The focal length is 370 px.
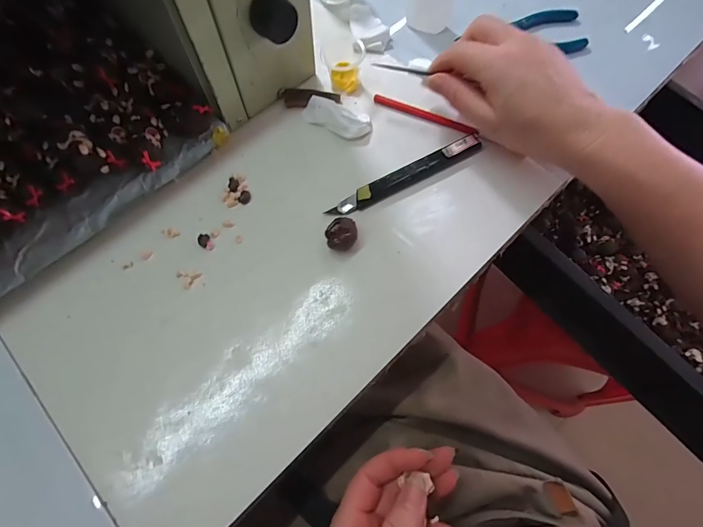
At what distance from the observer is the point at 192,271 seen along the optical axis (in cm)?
28.0

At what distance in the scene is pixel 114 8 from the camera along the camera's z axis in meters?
0.32

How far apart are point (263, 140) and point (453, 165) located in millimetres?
167

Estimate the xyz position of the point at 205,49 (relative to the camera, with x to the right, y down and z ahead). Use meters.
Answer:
(-0.102, -0.149, 0.257)

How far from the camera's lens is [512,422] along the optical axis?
361mm

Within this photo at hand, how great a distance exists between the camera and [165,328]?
0.27 metres

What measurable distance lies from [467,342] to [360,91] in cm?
68.9

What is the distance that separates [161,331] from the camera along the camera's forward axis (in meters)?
0.27

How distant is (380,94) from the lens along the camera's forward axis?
34.4cm

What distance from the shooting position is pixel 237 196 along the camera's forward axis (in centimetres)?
30.1

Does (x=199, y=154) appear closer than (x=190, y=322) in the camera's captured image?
No

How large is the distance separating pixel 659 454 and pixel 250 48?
1.12 meters

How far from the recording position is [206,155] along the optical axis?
31.7 centimetres

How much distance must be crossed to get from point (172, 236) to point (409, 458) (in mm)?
238

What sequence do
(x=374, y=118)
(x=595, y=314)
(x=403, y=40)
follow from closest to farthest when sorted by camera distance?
(x=374, y=118)
(x=403, y=40)
(x=595, y=314)

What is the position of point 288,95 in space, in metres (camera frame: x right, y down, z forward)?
(-0.057, -0.152, 0.335)

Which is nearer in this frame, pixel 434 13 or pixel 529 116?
pixel 529 116

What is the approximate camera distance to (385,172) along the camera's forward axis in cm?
30.6

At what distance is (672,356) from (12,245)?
671 millimetres

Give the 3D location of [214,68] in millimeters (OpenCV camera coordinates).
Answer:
(-101, -144, 273)

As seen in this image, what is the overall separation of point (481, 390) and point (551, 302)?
0.24 metres

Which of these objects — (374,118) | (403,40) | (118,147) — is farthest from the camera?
(403,40)
